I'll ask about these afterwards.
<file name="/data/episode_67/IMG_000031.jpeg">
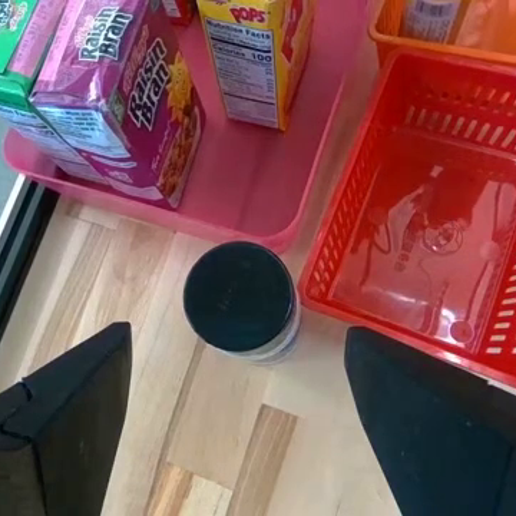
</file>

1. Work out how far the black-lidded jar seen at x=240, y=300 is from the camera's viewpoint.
7.2 inches.
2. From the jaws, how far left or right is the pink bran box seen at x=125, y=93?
1.7 inches to the left.
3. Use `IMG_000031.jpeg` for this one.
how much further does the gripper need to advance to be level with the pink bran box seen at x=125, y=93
5.3 inches.
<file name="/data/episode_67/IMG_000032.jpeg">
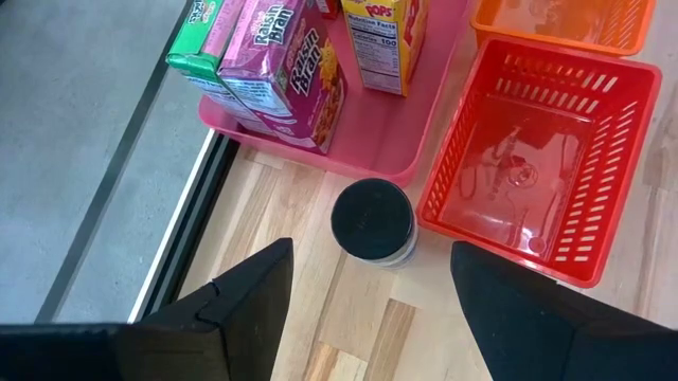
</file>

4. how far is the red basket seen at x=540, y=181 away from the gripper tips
8.7 inches.
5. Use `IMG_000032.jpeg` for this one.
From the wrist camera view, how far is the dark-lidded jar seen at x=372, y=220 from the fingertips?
2.9 inches.
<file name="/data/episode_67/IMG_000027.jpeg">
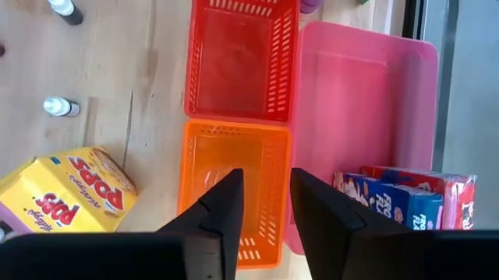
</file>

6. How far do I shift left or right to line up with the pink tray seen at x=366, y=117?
6.2 inches to the right.
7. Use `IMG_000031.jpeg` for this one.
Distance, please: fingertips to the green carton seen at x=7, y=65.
7.3 inches.
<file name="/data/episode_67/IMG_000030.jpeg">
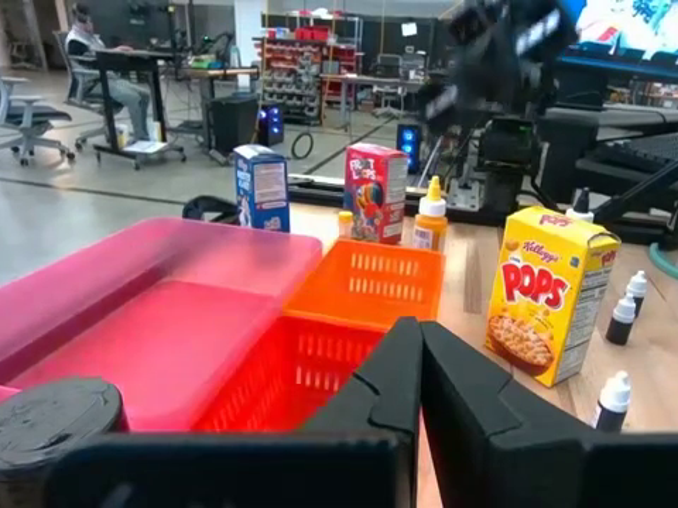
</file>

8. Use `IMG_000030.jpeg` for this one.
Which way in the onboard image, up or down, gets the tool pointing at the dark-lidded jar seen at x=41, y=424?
Down.
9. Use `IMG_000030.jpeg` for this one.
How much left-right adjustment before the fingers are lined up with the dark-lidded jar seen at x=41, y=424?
4.8 inches to the left.
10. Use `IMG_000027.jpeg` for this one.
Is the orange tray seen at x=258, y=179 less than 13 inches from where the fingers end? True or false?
True.
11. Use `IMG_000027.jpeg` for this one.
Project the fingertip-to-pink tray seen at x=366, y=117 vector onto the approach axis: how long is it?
10.1 inches.
